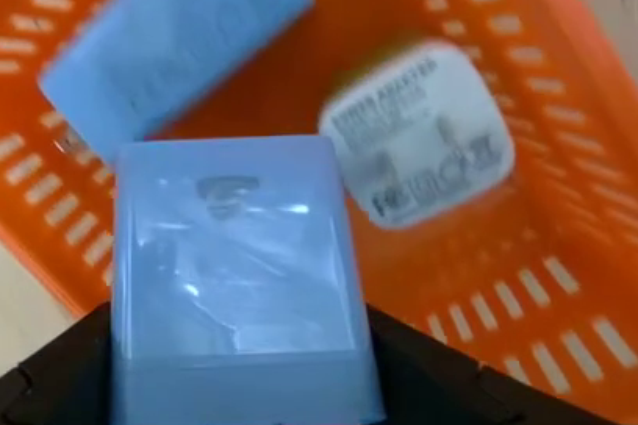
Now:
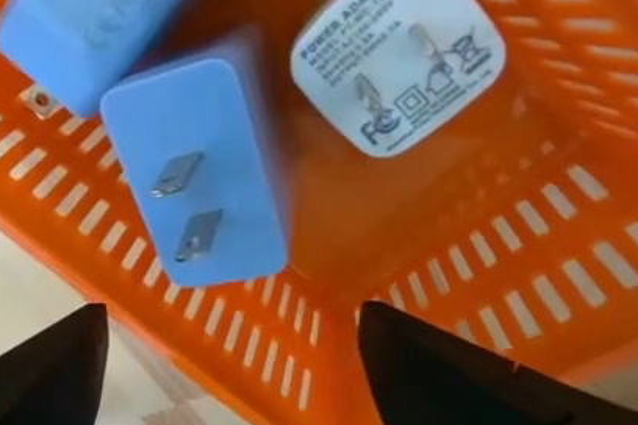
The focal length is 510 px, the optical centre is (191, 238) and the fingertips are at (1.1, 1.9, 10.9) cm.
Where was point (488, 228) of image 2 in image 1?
[466, 304]
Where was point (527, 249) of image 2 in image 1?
[500, 328]
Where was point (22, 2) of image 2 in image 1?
[77, 56]
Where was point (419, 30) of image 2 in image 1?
[444, 123]
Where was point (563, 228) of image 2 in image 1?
[535, 314]
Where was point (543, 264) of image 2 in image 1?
[513, 344]
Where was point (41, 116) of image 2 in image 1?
[59, 144]
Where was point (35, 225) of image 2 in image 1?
[41, 247]
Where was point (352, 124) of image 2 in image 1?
[366, 193]
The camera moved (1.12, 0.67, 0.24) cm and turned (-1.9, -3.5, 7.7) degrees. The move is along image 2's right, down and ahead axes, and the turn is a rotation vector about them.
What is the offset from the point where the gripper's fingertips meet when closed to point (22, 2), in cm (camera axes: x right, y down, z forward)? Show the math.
In image 1: (77, 56)
Lens distortion: small
With the camera's turn undone = (77, 56) rotated by (1.9, 3.5, -7.7) degrees = (84, 54)
Shift in x = 84 - 22 = 62 px
Pixels from centre = 84 - 191 = -107 px
Depth = (focal length × move right - pixels from centre × move ahead) / shift = (510 × 1.12 - (-107) × 0.24) / 62 = (571.2 - (-25.68)) / 62 = 596.88 / 62 = 9.6 cm
Right of the camera = (x - centre x) × depth / focal length = (22 - 191) × 9.6 / 510 = -3.2 cm
Down from the camera = (y - centre y) × depth / focal length = (2 - 238) × 9.6 / 510 = -4.4 cm
From the fingertips = (right, down, depth) - fingertips = (-3.2, -4.4, 9.6) - (1.1, 1.9, 10.9) = (-4.3, -6.3, -1.3) cm
Would the fingertips close on that exact spot? no
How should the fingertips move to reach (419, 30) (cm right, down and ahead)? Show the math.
In image 1: (444, 123)
Lens distortion: small
With the camera's turn undone = (444, 123) rotated by (1.9, 3.5, -7.7) degrees = (467, 65)
Shift in x = 467 - 419 = 48 px
Pixels from centre = 467 - 191 = 276 px
Depth = (focal length × move right - pixels from centre × move ahead) / shift = (510 × 1.12 - 276 × 0.24) / 48 = (571.2 - 66.24) / 48 = 504.96 / 48 = 10.5 cm
Right of the camera = (x - centre x) × depth / focal length = (419 - 191) × 10.5 / 510 = 4.7 cm
Down from the camera = (y - centre y) × depth / focal length = (30 - 238) × 10.5 / 510 = -4.3 cm
From the fingertips = (right, down, depth) - fingertips = (4.7, -4.3, 10.5) - (1.1, 1.9, 10.9) = (3.6, -6.2, -0.4) cm
Would the fingertips close on that exact spot? no
